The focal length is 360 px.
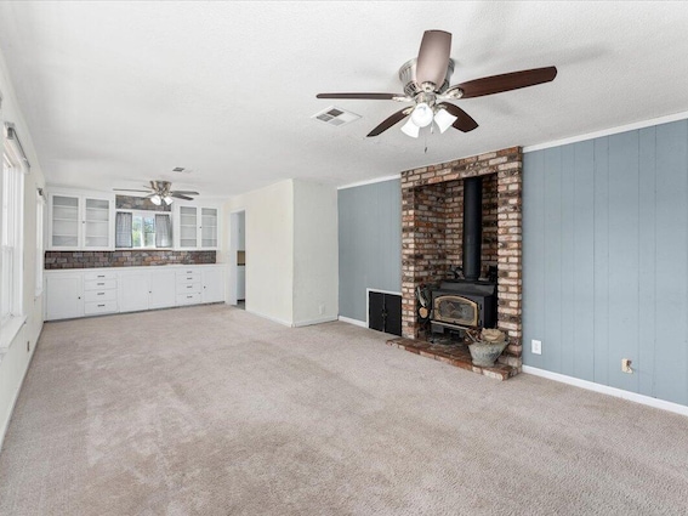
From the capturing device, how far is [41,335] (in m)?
5.23

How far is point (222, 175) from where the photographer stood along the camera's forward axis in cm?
529

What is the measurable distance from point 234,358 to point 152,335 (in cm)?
187

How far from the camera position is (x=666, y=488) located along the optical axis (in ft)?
6.36

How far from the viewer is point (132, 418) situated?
8.96ft

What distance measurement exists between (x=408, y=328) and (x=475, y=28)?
3.80 meters

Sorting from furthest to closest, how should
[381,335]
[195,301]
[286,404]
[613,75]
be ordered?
[195,301] → [381,335] → [286,404] → [613,75]

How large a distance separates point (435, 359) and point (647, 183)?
102 inches

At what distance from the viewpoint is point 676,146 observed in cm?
285

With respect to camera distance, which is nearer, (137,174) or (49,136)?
(49,136)

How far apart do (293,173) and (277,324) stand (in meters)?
2.46

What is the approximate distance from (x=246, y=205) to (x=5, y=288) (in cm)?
426

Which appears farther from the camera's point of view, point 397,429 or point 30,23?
point 397,429

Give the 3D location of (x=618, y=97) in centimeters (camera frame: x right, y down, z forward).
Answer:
(194, -114, 253)

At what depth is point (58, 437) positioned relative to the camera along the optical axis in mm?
2447

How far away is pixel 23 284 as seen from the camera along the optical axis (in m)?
3.49

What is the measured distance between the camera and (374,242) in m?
5.59

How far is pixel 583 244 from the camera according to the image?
3380 mm

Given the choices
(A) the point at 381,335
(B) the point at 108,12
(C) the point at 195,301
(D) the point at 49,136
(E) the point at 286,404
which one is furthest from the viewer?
(C) the point at 195,301

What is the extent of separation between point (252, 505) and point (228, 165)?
391 cm

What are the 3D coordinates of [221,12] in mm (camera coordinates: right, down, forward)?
(-558, -1118, 1643)

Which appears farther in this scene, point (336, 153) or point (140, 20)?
point (336, 153)

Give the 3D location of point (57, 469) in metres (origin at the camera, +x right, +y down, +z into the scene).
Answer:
(-1.66, 1.23, 2.10)
